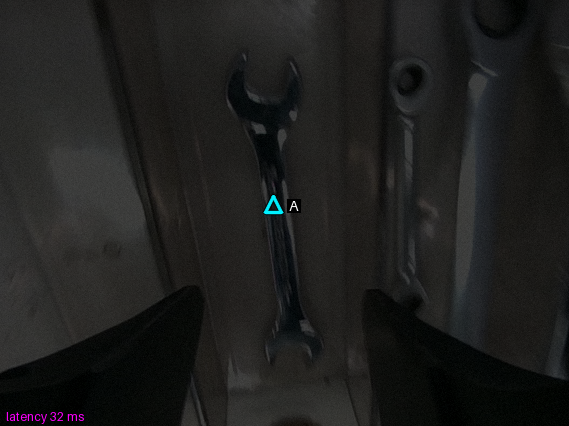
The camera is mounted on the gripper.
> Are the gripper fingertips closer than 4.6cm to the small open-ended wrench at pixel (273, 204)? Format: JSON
{"estimate": false}
